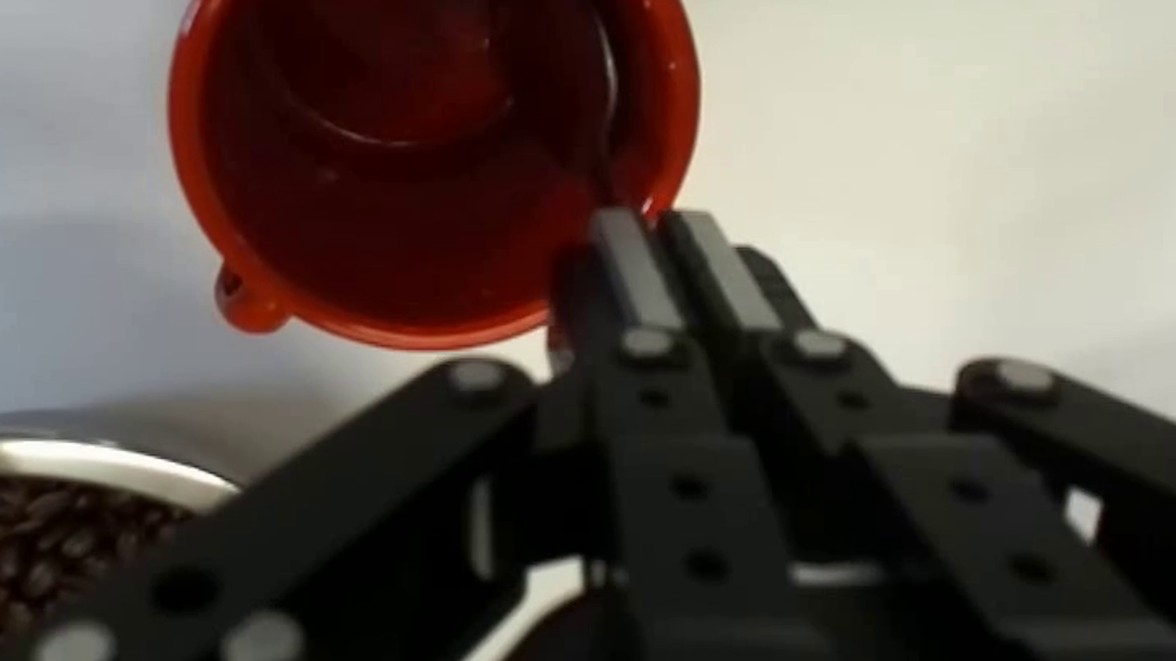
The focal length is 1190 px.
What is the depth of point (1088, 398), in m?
0.121
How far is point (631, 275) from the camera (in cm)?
14.9
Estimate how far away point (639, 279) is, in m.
0.148
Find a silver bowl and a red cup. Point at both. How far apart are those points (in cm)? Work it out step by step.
Silver bowl: at (23, 443), depth ≈ 23.7 cm
Red cup: at (386, 202), depth ≈ 26.4 cm
Offset across the image ≈ 8.5 cm
Depth offset = 26.4 − 23.7 = 2.7 cm
Distance = √(offset across the image² + depth offset²) = √(8.5² + 2.7²) = 8.9 cm
